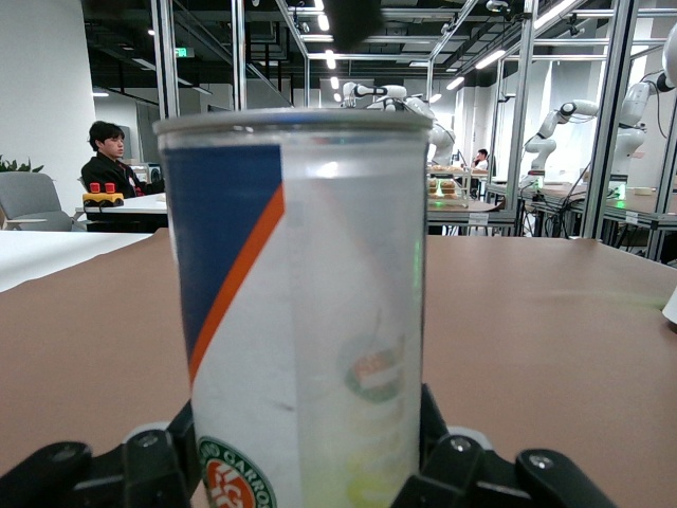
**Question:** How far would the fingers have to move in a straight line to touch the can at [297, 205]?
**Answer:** I estimate 4.3 in.

